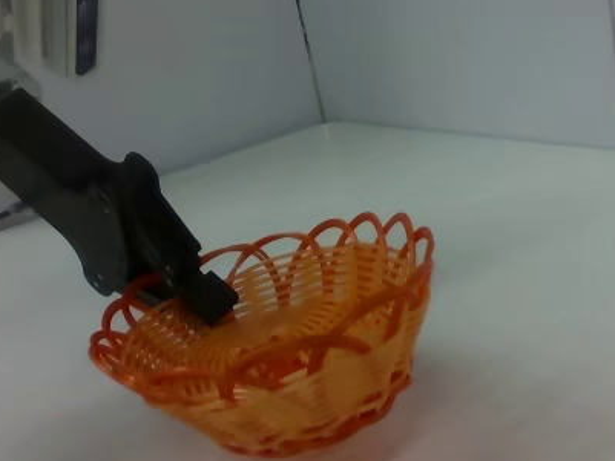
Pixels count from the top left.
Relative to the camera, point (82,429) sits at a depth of 429 mm.
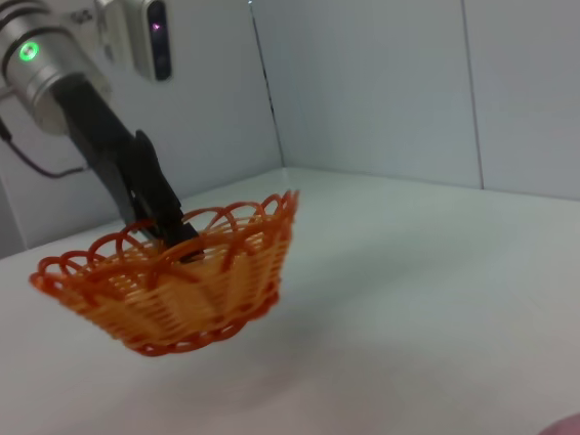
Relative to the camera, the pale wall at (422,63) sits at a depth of 663 mm.
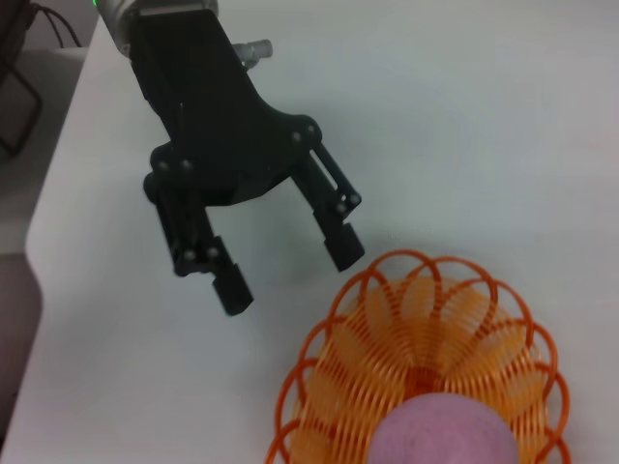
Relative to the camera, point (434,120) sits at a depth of 448 mm.
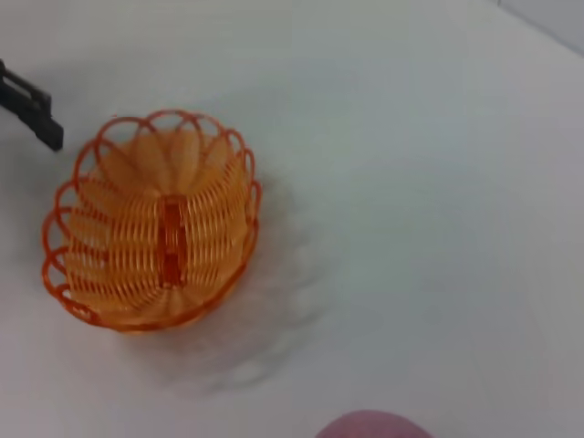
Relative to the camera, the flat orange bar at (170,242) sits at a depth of 357 mm.
